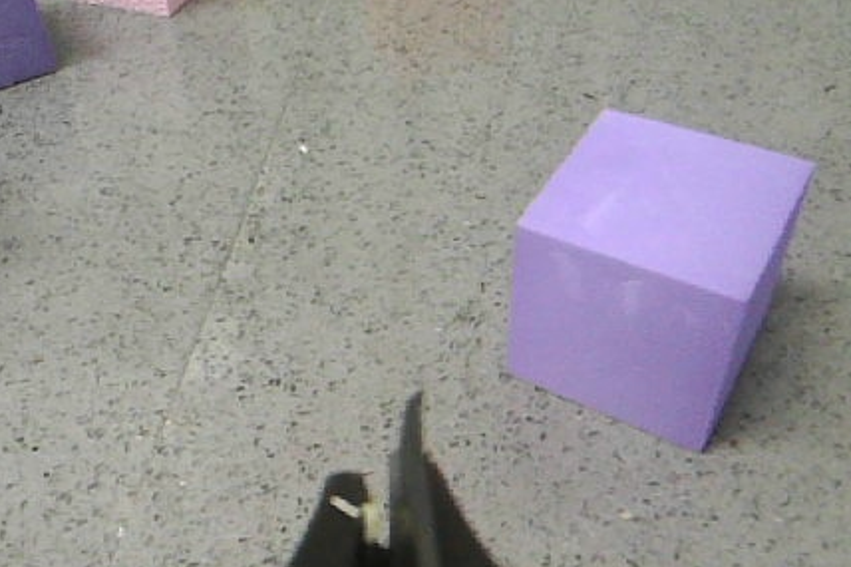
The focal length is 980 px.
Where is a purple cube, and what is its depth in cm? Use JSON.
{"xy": [655, 237], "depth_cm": 24.5}
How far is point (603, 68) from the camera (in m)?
0.410
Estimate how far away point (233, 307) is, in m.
0.319
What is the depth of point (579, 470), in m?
0.267
